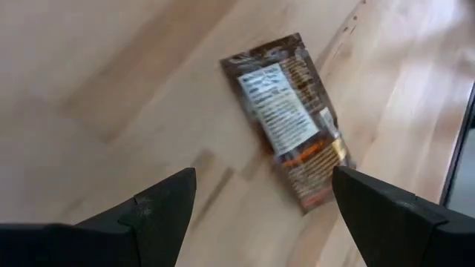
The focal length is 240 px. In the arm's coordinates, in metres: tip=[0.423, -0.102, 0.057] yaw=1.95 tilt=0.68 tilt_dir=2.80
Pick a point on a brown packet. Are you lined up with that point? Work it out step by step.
Brown packet: pixel (271, 71)
Going straight down, the gripper lands at: (212, 175)
Gap right in the picture ~ 0.043 m
Gap up in the picture ~ 0.079 m
Picture right, in the arm's axes = (cos(yaw), sin(yaw)) = (cos(1.95), sin(1.95)) = (-0.370, 0.929)
Picture up, in the arm's axes = (-sin(yaw), cos(yaw)) = (-0.929, -0.370)
Move = gap right * picture right + gap up * picture up = 0.043 * (-0.370, 0.929) + 0.079 * (-0.929, -0.370) = (-0.089, 0.011) m
Goal = tip + move = (0.423, -0.102) + (-0.089, 0.011) = (0.334, -0.091) m
Distance to move = sqrt((-0.089)**2 + 0.011**2) = 0.090 m
Lined up (within 0.02 m)? 0.090 >= 0.02, so no
